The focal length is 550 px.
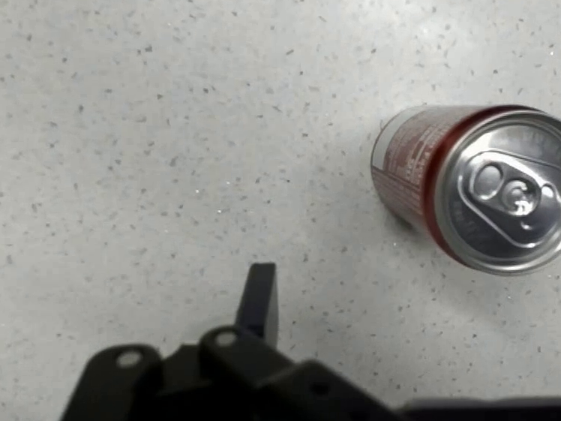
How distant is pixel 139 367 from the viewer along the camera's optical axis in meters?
0.106

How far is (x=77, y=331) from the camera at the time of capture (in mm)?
280

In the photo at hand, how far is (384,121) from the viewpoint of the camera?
268 millimetres

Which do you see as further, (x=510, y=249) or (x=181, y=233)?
(x=181, y=233)

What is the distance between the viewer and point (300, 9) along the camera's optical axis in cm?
25.6

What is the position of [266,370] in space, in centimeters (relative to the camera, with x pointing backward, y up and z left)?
(-10.0, -2.9, 0.2)

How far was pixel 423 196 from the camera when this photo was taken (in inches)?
7.00

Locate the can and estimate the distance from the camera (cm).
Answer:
(486,188), 17.0 cm

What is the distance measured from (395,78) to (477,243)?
116 mm

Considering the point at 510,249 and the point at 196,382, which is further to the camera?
the point at 510,249

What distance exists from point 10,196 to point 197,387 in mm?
198

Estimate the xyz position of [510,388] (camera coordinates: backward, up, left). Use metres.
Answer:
(-0.298, -0.100, -0.129)

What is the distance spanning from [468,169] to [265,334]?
0.288ft

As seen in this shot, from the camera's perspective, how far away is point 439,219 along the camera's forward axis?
0.570 ft

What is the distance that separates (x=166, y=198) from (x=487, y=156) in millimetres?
158

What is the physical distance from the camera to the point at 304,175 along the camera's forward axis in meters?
0.271

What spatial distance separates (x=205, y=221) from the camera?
27.3 cm

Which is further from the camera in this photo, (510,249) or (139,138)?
(139,138)
